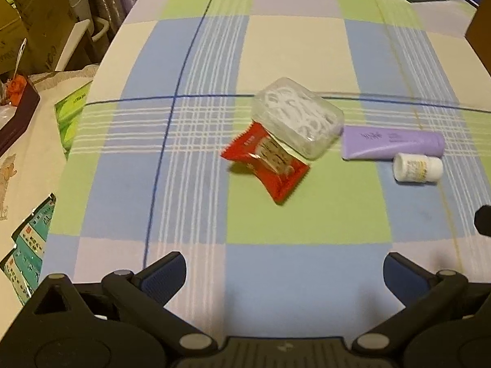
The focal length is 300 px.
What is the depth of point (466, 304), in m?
0.079
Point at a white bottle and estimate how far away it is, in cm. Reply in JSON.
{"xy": [409, 168], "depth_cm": 27.1}
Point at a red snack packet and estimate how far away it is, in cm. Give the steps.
Pixel: (278, 170)
Opposite edges: (237, 137), (295, 186)
Apparent size = sqrt((295 - 237)**2 + (186 - 137)**2) = 76 px
Real size ~ 6.8 cm
Depth = focal length * real size / apparent size = 300 * 6.8 / 76 = 26.8 cm
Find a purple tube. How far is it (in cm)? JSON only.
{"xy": [361, 142], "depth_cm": 29.8}
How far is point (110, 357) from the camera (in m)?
0.048
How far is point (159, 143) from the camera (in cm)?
29.5
